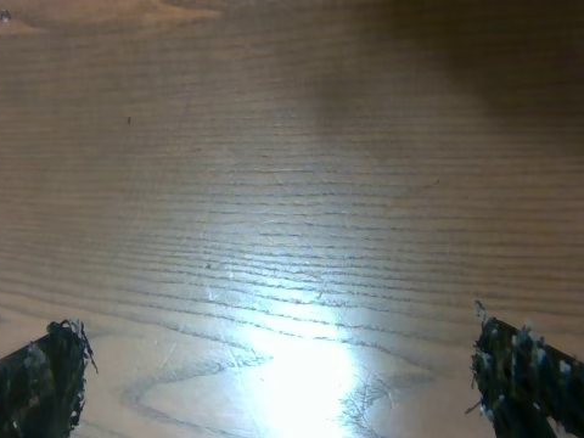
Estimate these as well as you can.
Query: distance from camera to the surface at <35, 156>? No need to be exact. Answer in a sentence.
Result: The surface at <35, 156> has a depth from the camera of 225 mm.
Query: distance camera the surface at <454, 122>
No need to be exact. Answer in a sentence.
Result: Measured from the camera, the surface at <454, 122> is 181 mm away.
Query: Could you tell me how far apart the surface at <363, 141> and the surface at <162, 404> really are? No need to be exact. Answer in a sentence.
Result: The surface at <162, 404> lies at a distance from the surface at <363, 141> of about 202 mm.
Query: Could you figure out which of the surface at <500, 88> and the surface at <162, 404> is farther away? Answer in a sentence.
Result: Of the two, the surface at <500, 88> and the surface at <162, 404>, the farther is the surface at <162, 404>.
